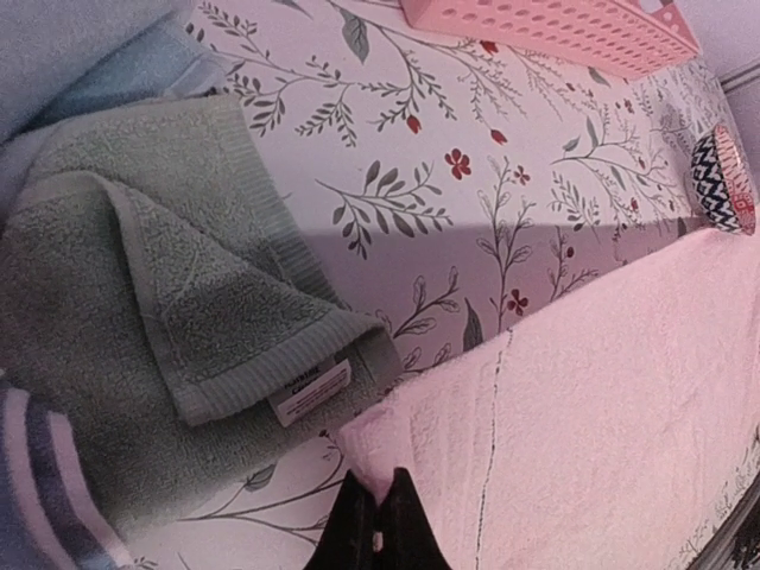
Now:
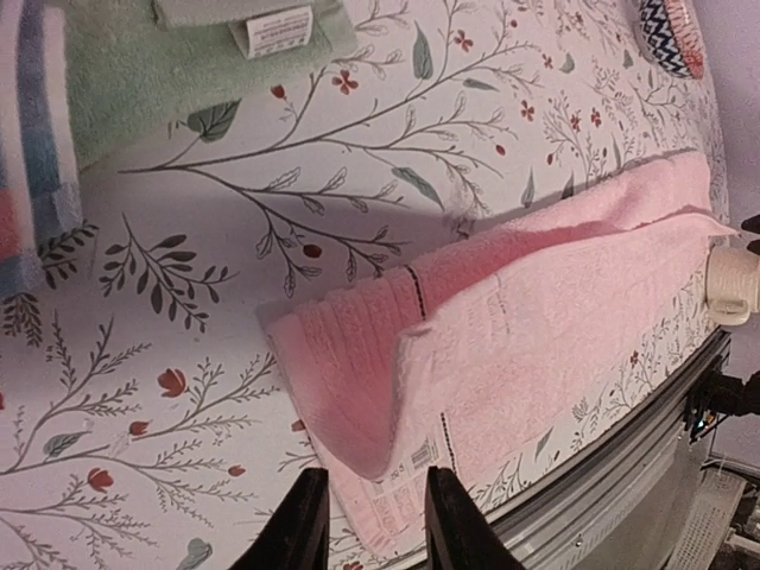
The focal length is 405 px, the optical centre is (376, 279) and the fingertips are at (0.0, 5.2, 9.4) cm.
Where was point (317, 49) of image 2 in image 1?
[358, 389]
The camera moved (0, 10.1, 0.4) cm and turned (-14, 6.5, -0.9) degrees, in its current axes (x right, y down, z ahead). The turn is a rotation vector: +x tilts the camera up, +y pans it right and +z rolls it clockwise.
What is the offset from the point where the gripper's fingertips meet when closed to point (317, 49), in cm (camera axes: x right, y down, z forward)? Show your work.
Same point in image 1: (358, 389)
Lens distortion: too large to triangulate
Estimated depth ≈ 15.1 cm
Right of the camera ≈ -2.5 cm
Down from the camera ≈ -9.7 cm
Offset = (right, down, depth) - fingertips = (-2.5, -9.7, 15.1) - (0.0, 5.2, 9.4) = (-2.5, -14.9, 5.7) cm
Is that point where the fingertips would close? no
